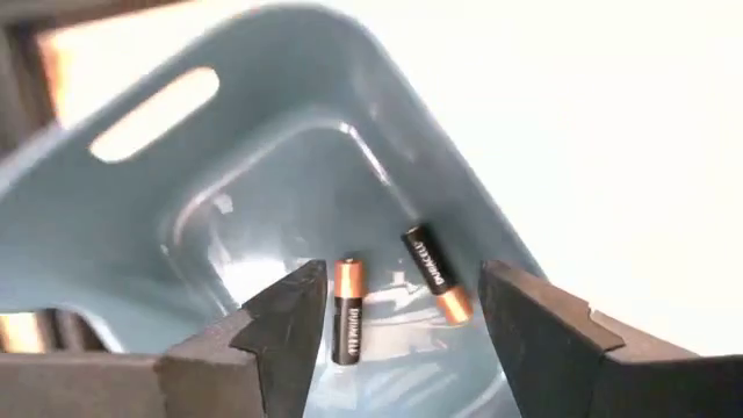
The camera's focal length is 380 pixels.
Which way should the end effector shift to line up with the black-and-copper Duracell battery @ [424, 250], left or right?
Going by the photo, right.
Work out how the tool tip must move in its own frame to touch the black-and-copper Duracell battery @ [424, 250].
Move 14 millimeters right, 23 millimeters down and 67 millimeters forward.
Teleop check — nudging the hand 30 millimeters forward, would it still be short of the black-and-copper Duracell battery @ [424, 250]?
Yes
